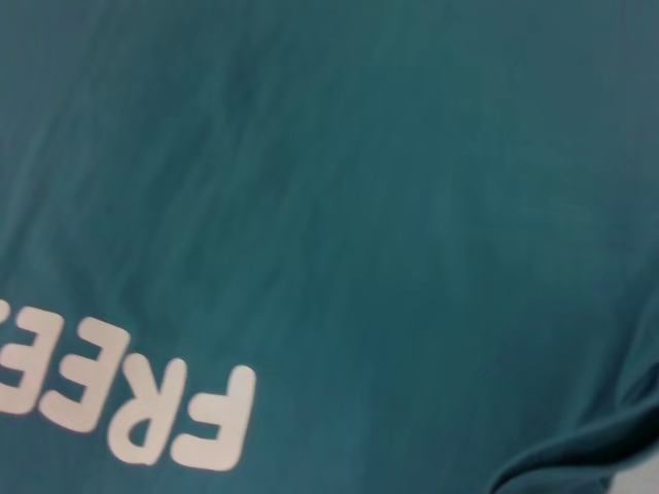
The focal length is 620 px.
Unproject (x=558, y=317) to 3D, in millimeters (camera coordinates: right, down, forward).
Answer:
(96, 29, 269)

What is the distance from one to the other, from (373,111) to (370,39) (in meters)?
0.049

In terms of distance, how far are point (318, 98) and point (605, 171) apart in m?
0.154

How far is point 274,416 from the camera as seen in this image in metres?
0.286

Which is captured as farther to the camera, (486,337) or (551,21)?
(551,21)

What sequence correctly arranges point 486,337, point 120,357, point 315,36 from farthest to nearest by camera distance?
point 315,36 → point 120,357 → point 486,337

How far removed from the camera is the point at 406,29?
352 millimetres

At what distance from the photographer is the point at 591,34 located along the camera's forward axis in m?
0.320

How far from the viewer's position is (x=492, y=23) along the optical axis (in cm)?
33.8

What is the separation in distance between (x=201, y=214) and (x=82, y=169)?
8.8cm

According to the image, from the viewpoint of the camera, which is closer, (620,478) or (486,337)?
(620,478)

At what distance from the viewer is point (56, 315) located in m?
0.337

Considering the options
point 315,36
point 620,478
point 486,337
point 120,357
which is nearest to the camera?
point 620,478

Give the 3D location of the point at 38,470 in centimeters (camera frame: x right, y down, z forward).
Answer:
(-14.4, 10.7, 30.5)

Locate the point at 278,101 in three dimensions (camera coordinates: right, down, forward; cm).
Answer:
(-3.2, -8.4, 35.5)

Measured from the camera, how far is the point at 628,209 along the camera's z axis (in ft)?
0.917

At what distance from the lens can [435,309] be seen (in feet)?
0.933

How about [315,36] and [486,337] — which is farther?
[315,36]

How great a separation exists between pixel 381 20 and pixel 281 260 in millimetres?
154

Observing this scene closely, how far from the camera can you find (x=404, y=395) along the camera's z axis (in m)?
0.274

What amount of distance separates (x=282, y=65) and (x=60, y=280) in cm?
17.4

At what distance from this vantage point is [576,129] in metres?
0.301

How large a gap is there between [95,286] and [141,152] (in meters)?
0.083
